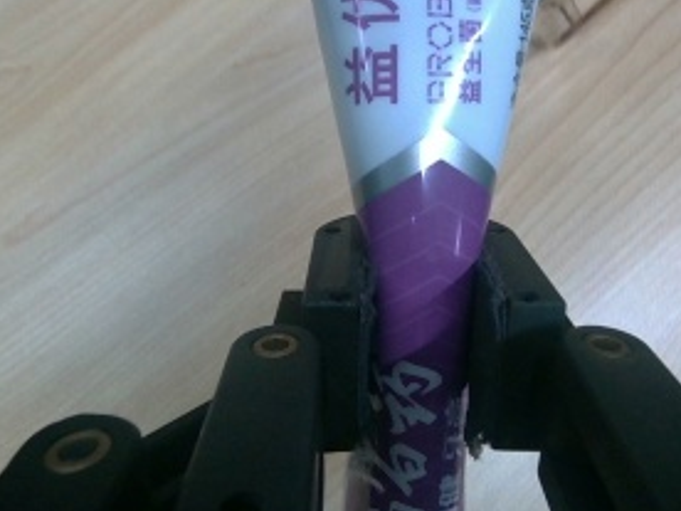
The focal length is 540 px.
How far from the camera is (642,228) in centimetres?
21.6

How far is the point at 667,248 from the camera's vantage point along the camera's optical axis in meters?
0.215

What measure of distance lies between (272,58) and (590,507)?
210 mm

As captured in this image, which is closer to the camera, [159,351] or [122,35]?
[159,351]

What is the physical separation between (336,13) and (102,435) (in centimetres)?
6.2

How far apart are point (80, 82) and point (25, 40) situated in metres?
0.032

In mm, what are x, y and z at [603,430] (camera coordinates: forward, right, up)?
(60, 30, -20)

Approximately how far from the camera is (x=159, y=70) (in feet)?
0.755

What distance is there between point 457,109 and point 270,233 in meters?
0.149

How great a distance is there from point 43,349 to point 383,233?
183 mm

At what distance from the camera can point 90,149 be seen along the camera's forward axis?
0.225 m

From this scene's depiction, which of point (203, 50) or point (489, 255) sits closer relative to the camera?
point (489, 255)

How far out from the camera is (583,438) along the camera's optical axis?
0.211 ft

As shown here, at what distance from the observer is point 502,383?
0.259ft

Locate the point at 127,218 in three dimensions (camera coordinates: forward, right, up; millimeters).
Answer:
(220, -87, 15)

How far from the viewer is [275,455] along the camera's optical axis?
0.055m

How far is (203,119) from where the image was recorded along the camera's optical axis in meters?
0.226

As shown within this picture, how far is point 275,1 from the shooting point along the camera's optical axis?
234 millimetres

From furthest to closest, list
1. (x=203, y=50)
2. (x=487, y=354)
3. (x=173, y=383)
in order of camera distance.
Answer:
(x=203, y=50), (x=173, y=383), (x=487, y=354)

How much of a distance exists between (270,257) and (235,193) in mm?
30

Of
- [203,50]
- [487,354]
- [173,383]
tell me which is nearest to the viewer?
[487,354]

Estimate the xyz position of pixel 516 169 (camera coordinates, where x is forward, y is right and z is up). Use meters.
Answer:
(0.221, 0.074, 0.036)
